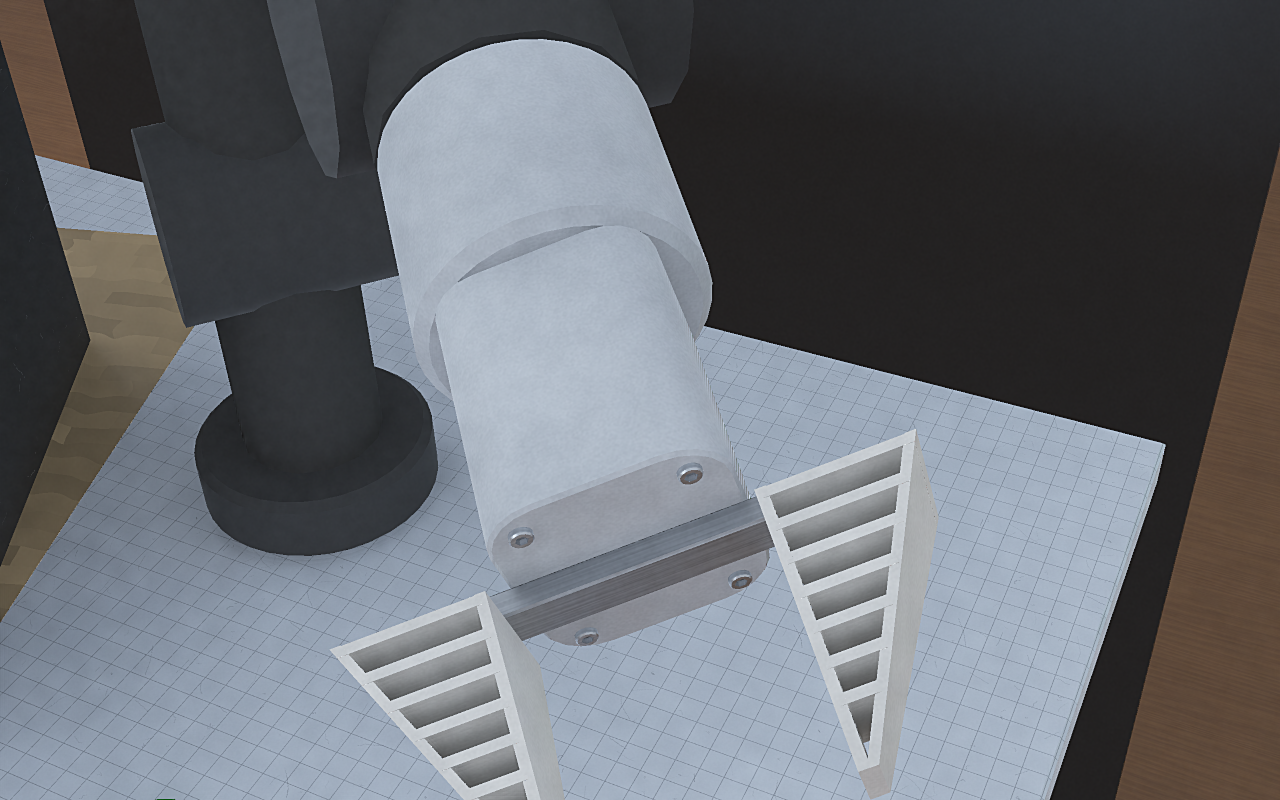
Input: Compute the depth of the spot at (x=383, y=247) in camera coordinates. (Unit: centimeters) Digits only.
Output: 70.3
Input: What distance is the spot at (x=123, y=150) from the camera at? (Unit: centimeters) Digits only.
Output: 140.7
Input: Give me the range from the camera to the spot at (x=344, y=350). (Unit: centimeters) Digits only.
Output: 74.3
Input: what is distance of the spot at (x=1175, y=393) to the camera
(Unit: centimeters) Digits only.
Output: 108.3
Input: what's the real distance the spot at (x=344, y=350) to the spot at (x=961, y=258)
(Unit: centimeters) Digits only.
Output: 50.4
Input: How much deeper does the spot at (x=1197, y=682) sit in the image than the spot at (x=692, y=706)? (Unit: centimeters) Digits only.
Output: 82.4
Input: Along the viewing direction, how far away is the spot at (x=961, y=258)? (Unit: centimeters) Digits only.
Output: 109.5
